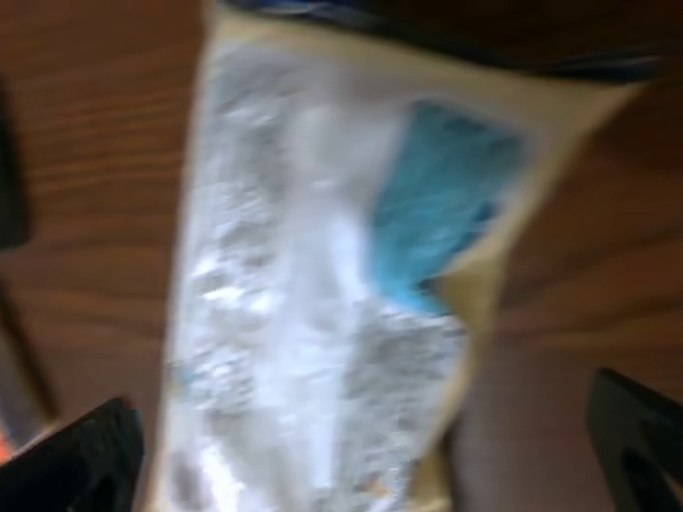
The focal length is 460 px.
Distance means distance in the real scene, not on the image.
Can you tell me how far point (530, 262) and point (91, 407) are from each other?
0.723 feet

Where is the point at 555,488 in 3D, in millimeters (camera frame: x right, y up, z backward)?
(86, -94, -184)

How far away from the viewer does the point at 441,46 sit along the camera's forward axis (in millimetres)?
156

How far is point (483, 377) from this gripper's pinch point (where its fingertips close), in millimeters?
103

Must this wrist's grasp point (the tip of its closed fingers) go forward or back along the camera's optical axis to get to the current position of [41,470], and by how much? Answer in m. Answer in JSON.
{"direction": "back", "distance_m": 0.026}

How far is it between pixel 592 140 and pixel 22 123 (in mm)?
234

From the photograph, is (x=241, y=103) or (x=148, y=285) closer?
(x=241, y=103)

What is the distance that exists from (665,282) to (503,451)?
0.293 feet

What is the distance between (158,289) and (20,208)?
0.076m

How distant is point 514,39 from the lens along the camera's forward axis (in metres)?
0.151

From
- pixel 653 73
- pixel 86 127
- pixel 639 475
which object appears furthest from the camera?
pixel 86 127

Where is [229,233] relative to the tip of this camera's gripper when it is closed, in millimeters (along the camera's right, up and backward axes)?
(-42, 43, -76)

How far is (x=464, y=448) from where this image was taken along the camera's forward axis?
19.0 centimetres

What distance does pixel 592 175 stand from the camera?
155 millimetres

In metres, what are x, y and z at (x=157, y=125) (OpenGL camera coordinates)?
(-0.076, 0.054, -0.191)

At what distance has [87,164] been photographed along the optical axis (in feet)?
0.667

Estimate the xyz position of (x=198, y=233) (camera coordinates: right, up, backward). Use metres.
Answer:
(-0.054, 0.008, -0.177)

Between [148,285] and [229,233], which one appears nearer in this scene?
[229,233]

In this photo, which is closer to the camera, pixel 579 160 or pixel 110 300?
pixel 579 160

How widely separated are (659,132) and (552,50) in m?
0.044

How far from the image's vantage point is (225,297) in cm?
17.6

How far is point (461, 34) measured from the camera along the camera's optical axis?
155 millimetres

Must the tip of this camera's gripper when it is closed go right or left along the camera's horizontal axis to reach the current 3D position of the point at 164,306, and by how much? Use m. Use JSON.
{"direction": "left", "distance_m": 0.082}

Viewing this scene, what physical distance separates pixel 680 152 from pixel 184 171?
181 mm

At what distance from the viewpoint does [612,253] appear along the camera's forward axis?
0.159 metres

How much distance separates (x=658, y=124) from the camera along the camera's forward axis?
0.146m

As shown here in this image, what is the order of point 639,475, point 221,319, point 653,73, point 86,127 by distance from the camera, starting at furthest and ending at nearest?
point 86,127, point 221,319, point 653,73, point 639,475
